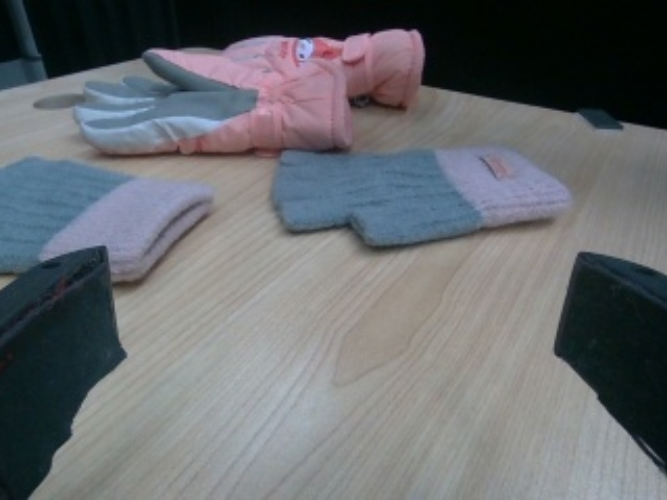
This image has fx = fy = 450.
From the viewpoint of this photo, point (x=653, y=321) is 7.3 centimeters away.
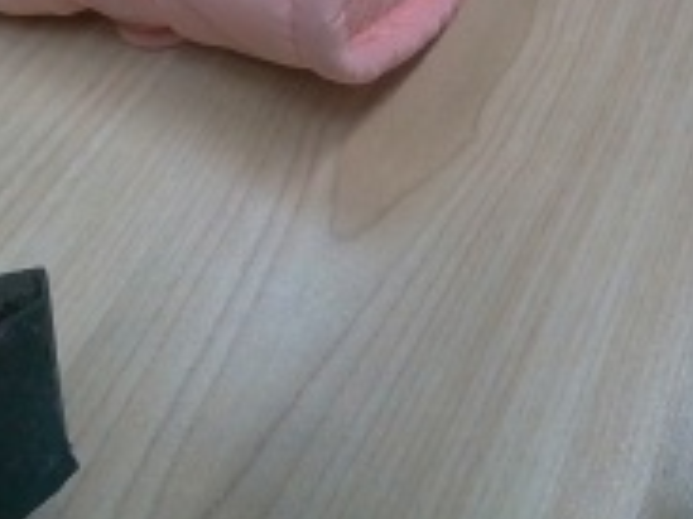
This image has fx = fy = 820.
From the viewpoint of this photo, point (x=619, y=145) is 14.9 centimeters away.
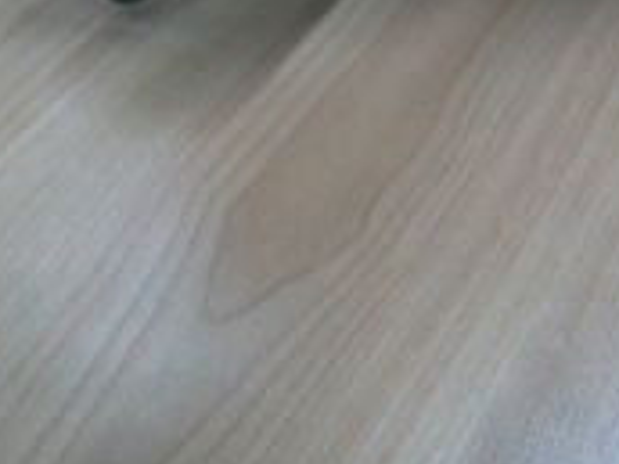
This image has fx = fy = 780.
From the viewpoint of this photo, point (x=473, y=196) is 15.4 centimeters away.
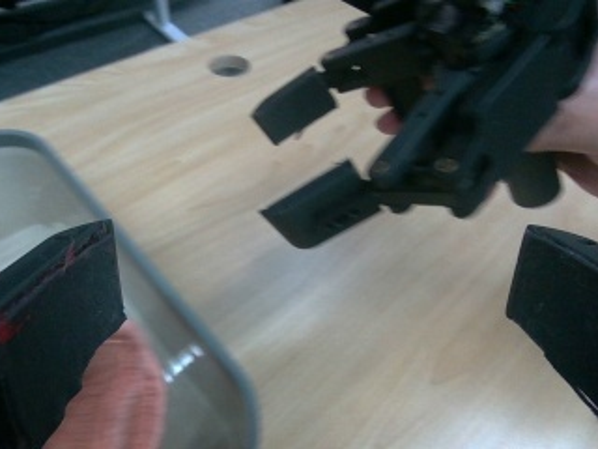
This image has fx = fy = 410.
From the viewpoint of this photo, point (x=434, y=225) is 36.1 centimeters away.
